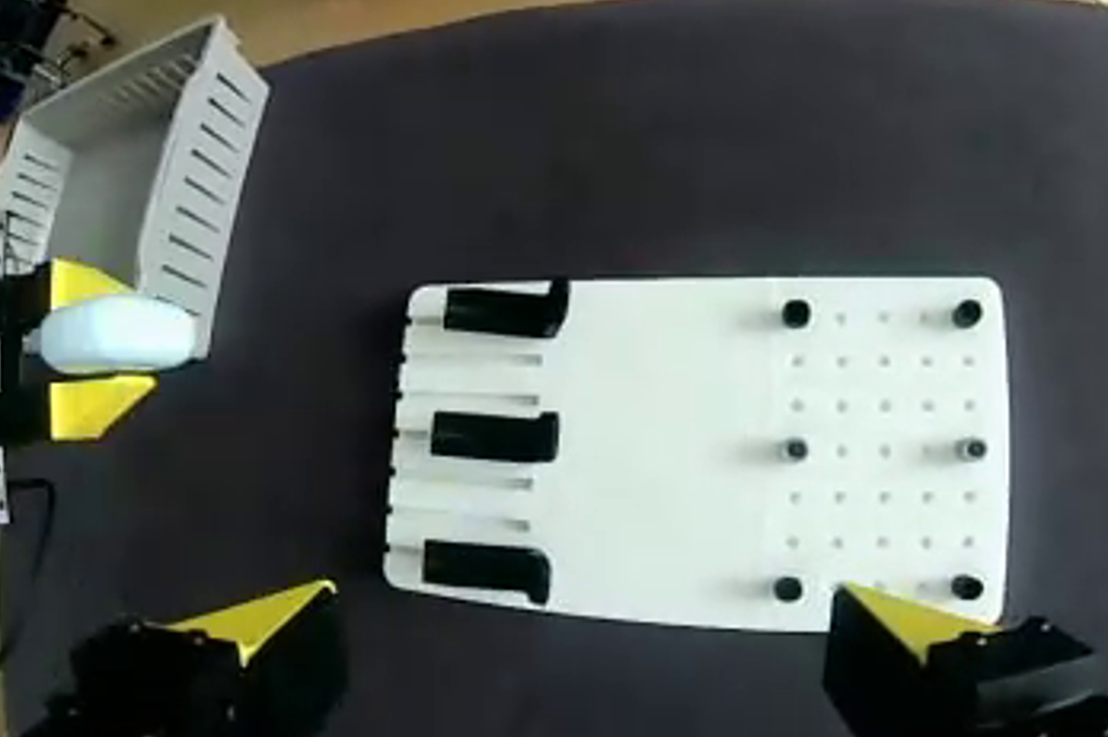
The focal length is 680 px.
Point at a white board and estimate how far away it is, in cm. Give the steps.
Position in the image: (668, 512)
Opposite edges: (697, 282), (697, 623)
Size in the image = 623 - 282 = 341 px
True size ≈ 15.6 cm
Distance from the camera = focal length * true size / size in the image = 680 * 15.6 / 341 = 31.1 cm
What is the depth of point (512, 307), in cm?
31.0
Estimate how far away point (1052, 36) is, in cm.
29.3
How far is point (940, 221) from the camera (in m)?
0.294
